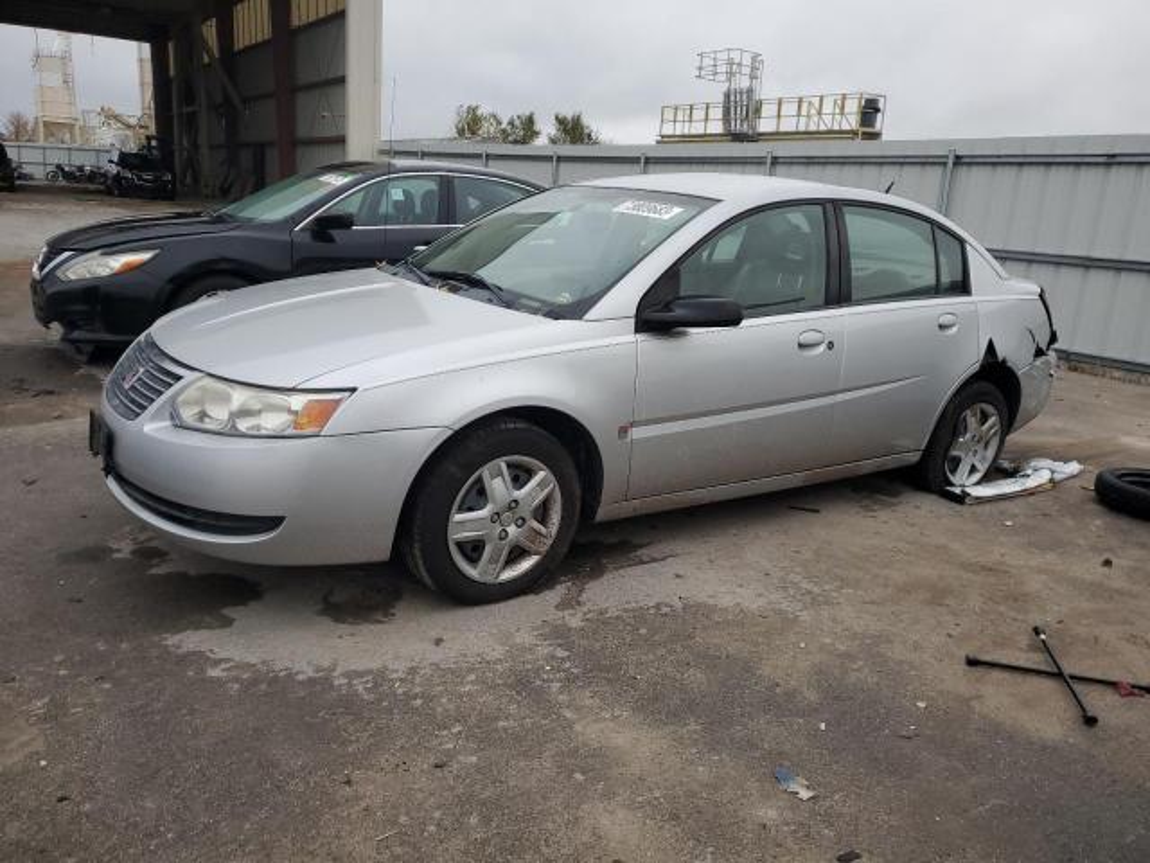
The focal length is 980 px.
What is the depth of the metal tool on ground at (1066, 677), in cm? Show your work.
Opposite edges: (1033, 626), (1094, 726)
Actual size ≈ 40.8 cm
Size in the image = √((1094 - 1033)² + (726 - 626)²) = 117 px
Distance = focal length × actual size / size in the image = 980 × 40.8 / 117 = 341.7 cm
